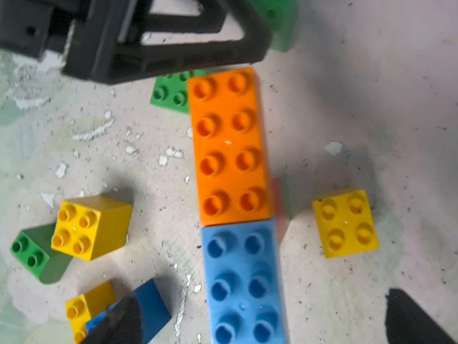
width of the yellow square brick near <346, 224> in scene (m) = 0.03
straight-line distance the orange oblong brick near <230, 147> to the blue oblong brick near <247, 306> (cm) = 6
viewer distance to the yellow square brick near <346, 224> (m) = 0.18
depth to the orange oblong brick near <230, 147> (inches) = 5
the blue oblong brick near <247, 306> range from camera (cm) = 13
